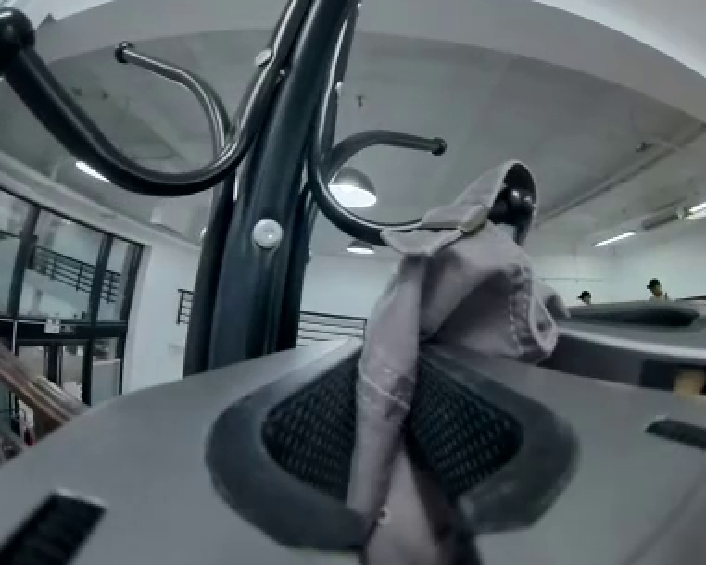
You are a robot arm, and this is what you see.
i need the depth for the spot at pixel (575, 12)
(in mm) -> 414 mm.
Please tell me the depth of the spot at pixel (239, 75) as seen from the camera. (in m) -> 2.081 m.
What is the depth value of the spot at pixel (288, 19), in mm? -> 121 mm.
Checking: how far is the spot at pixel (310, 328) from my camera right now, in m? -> 6.232 m.
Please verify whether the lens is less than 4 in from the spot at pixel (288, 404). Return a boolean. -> True
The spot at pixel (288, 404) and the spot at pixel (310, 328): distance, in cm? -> 630.1 cm.
